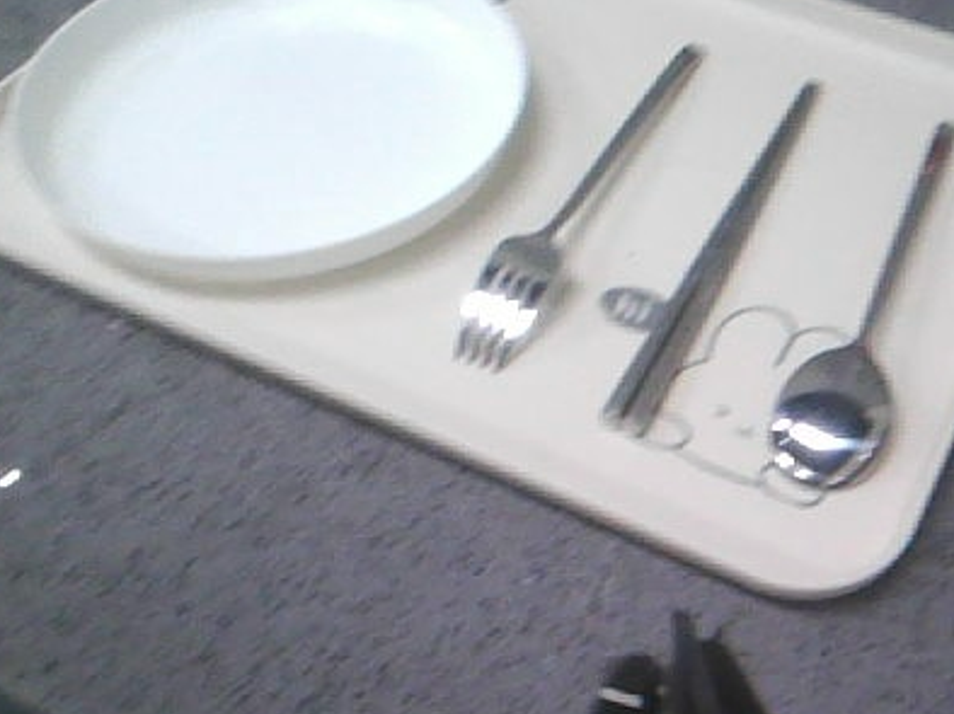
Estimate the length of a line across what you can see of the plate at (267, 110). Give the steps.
Real span ≈ 18.4 cm
Edge pixels: (13, 111), (521, 111)
Span in pixels = 521 - 13 = 508 px
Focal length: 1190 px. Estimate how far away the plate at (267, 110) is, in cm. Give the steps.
Distance from the camera = focal length * real span / span in pixels = 1190 * 18.4 / 508 = 43.1 cm
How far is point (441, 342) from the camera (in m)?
0.396
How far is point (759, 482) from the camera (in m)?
0.365
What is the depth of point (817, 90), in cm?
48.1
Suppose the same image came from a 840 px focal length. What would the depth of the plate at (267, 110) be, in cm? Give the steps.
Distance from the camera = focal length * real span / span in pixels = 840 * 18.4 / 508 = 30.4 cm
